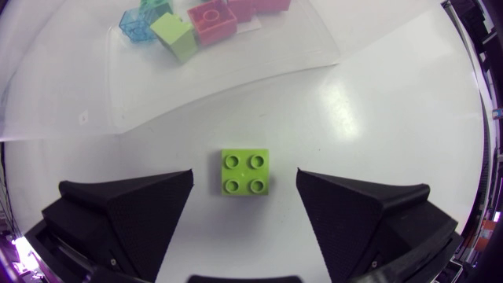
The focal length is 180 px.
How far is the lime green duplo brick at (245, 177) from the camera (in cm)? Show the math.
Actual size ≈ 3.1 cm
Edge pixels: (245, 149), (245, 195)
Size in pixels = 195 - 149 = 46 px
Depth = focal length * actual size / size in pixels = 180 * 3.1 / 46 = 12.1 cm
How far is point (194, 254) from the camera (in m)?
0.125
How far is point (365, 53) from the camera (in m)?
0.142
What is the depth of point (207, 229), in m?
0.127
